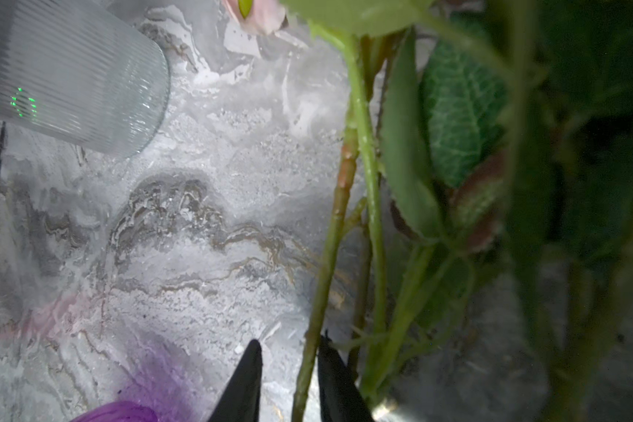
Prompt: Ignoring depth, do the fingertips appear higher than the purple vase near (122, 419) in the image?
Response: yes

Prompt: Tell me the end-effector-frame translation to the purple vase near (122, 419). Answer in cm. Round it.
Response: left 9, down 8 and forward 2

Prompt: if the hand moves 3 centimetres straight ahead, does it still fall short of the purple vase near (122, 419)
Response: no

